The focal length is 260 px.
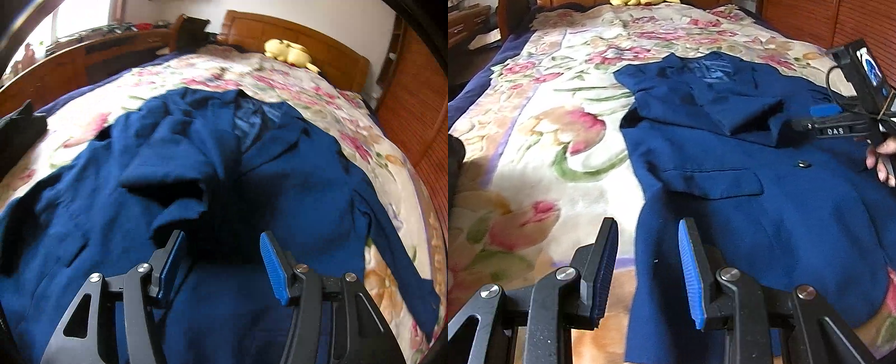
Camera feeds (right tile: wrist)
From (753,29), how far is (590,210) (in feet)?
3.88

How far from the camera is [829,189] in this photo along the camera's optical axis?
26.8 cm

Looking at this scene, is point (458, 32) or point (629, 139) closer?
point (629, 139)

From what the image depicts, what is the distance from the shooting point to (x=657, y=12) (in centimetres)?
124.7

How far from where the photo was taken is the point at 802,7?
1.07 m

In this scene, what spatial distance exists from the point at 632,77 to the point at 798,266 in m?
0.45

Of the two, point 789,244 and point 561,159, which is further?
point 561,159

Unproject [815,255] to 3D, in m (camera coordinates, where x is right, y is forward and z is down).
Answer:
(0.142, 0.218, 0.074)

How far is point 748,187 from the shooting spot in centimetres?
29.3

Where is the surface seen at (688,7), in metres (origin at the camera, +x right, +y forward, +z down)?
(0.123, 1.293, -1.042)

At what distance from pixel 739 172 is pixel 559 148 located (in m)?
0.25

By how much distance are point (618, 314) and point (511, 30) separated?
4.264 ft

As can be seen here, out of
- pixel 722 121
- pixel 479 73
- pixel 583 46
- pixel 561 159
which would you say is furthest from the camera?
pixel 583 46

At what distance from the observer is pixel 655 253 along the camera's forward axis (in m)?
0.19

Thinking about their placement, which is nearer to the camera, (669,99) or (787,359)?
(787,359)

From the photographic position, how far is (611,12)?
46.78 inches

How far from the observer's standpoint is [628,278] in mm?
210

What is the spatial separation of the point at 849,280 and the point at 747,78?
0.49 metres

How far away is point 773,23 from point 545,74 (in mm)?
1484

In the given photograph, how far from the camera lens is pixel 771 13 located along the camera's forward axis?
1345 millimetres

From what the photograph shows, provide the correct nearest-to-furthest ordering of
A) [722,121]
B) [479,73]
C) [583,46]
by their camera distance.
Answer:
[722,121] → [479,73] → [583,46]

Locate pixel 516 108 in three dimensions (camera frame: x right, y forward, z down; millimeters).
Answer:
(-315, 436, -148)

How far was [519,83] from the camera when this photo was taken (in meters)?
0.53
